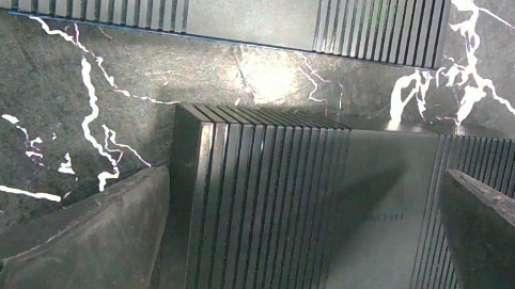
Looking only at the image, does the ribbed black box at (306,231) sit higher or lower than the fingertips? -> Lower
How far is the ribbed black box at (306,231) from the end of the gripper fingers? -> Approx. 1.7 centimeters
